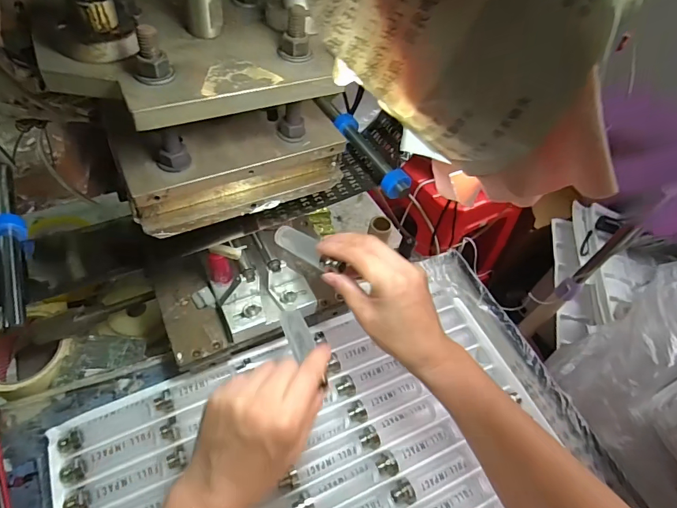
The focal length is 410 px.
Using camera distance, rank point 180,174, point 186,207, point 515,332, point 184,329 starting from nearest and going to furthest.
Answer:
point 180,174 → point 186,207 → point 184,329 → point 515,332

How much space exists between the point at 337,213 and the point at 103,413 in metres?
0.435

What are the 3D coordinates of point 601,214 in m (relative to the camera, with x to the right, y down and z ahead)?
(0.669, -0.102, 1.101)

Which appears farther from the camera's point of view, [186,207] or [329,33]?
[186,207]

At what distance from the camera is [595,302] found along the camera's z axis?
38.41 inches

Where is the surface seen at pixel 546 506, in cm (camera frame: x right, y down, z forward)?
(14.5, 17.7, 29.9)

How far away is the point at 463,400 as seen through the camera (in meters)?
0.312

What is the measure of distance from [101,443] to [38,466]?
2.20 inches

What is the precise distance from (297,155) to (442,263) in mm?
308

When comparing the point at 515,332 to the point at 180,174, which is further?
the point at 515,332

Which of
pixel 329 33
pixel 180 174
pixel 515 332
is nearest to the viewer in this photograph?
pixel 329 33

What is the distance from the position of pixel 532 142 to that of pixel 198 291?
373 millimetres

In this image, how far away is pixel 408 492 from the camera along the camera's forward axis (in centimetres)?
38.4

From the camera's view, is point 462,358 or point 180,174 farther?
point 462,358

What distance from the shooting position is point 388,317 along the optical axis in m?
0.310

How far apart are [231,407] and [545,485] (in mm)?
227

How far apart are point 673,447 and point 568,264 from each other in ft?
2.077

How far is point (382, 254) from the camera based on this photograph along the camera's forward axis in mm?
320

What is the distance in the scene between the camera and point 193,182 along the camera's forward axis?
0.932 ft

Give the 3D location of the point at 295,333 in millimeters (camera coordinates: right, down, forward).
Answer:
(-37, 66, 338)

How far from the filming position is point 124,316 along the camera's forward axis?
1.660 feet

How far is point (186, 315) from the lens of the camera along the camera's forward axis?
0.410 metres

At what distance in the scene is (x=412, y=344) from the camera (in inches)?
12.34
